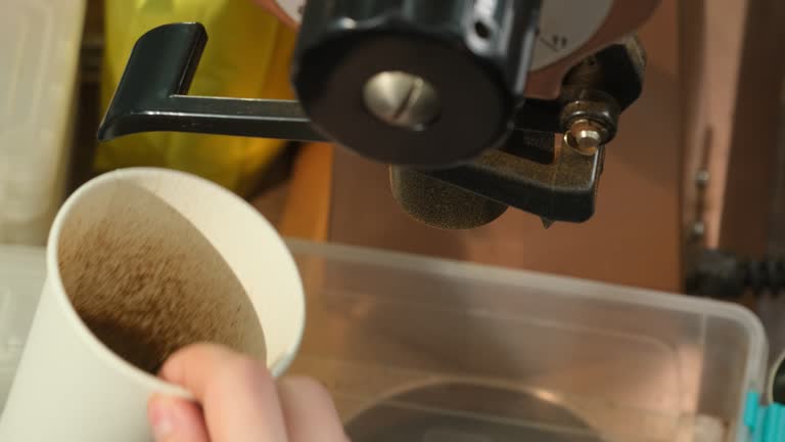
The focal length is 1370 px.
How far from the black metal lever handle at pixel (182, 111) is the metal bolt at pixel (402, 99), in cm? 10.6
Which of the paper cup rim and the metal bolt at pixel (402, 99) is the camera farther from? paper cup rim
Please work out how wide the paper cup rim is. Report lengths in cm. 8.2
